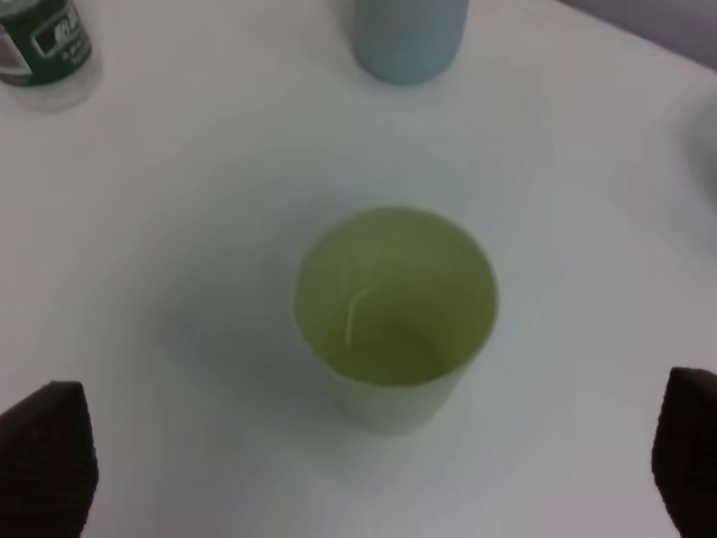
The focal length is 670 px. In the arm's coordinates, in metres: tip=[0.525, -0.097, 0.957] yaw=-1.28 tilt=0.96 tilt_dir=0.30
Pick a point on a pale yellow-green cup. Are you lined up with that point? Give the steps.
Pale yellow-green cup: at (397, 297)
Going straight down, the gripper lands: below the picture
Error right in the picture ≈ 0.013 m
Error up in the picture ≈ 0.118 m
Picture right, in the arm's axes = (cos(yaw), sin(yaw)) = (cos(-1.28), sin(-1.28)) = (0.287, -0.958)
Picture up, in the arm's axes = (-sin(yaw), cos(yaw)) = (0.958, 0.287)
Move = error right * picture right + error up * picture up = 0.013 * (0.287, -0.958) + 0.118 * (0.958, 0.287) = (0.117, 0.021) m
Target = tip + move = (0.525, -0.097) + (0.117, 0.021) = (0.642, -0.076) m
Distance to move = sqrt(0.117^2 + 0.021^2) = 0.119 m
Lined up (within 0.02 m)? 0.119 >= 0.02, so no
